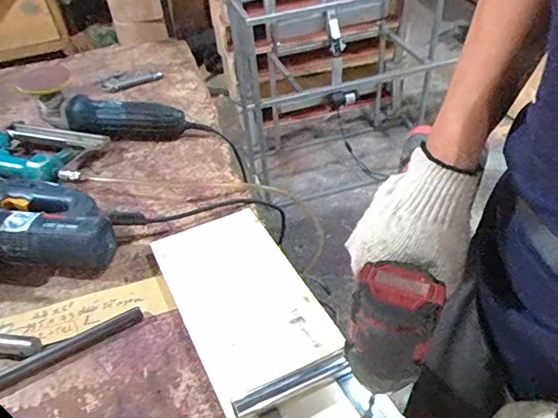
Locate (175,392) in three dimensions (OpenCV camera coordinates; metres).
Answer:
(-0.107, 0.191, 0.471)

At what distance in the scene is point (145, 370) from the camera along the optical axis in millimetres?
494

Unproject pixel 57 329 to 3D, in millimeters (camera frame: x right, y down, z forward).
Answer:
(-261, 142, 539)

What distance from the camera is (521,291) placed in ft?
1.13

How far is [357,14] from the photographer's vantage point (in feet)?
5.42

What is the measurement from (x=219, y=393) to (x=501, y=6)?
409 mm

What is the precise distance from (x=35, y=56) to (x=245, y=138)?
1.39 m

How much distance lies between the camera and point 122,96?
3.093ft

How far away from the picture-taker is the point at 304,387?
0.43 metres

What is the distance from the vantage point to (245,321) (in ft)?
1.71

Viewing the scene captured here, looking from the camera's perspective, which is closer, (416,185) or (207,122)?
(416,185)

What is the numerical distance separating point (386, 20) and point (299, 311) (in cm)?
155.6

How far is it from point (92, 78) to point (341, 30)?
3.188ft

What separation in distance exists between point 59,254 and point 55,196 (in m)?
0.13

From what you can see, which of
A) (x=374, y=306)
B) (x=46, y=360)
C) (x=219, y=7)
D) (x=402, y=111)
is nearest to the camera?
(x=374, y=306)

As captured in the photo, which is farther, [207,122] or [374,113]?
[374,113]

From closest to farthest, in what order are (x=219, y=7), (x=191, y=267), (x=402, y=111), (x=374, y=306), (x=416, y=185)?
(x=374, y=306), (x=416, y=185), (x=191, y=267), (x=219, y=7), (x=402, y=111)

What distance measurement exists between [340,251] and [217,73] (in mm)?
1402

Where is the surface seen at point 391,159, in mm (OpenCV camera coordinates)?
(435, -187, 1857)

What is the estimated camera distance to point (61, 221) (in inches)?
23.15

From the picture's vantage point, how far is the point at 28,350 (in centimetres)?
50.4

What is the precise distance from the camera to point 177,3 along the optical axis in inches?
96.51

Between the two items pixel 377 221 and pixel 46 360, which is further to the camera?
pixel 46 360
